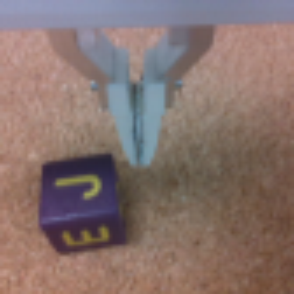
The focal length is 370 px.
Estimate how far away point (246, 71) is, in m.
0.253
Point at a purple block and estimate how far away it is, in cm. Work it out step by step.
Pixel: (78, 201)
Endpoints: (72, 158), (85, 245)
Size in pixels = sqrt((85 - 72)^2 + (245 - 158)^2) = 88 px
Actual size ≈ 4.1 cm
Depth = focal length * actual size / size in pixels = 370 * 4.1 / 88 = 17.2 cm
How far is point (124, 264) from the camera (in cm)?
18.0
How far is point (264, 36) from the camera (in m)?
0.273
